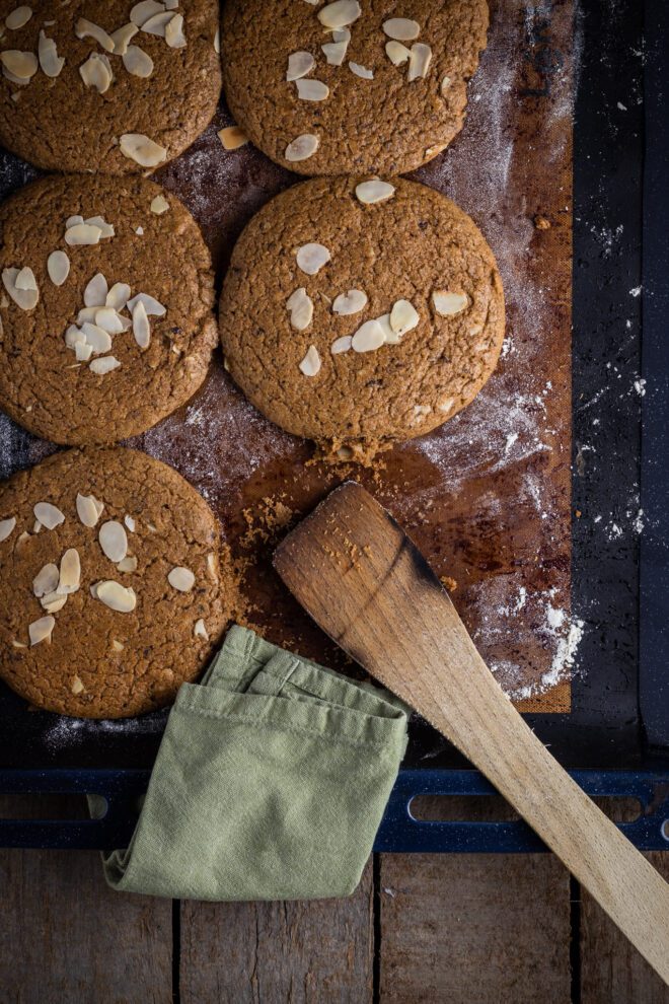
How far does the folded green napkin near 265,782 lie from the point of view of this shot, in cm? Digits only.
44.0
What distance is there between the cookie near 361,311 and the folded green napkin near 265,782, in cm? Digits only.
20.2
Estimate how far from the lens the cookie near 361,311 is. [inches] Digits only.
17.7
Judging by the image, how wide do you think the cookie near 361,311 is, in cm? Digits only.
12.1
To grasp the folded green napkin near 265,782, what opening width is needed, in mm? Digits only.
109
